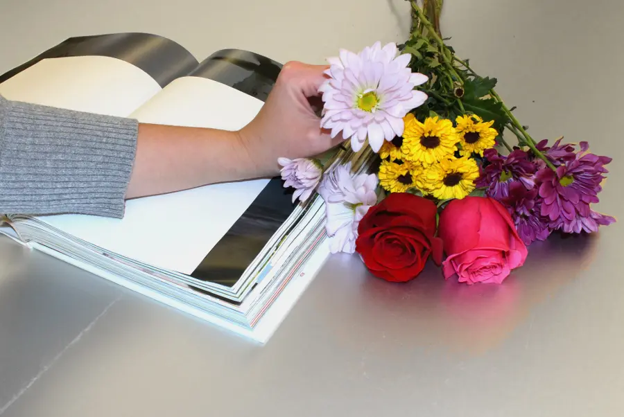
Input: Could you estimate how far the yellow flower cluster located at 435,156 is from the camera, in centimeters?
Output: roughly 68.7 cm
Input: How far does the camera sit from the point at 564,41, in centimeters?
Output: roughly 96.3 cm
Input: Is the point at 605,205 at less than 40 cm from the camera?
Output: no
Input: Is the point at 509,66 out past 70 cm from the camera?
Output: yes
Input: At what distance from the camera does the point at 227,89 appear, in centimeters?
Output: roughly 86.8 cm
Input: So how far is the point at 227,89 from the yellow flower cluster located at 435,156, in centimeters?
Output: roughly 27.3 cm
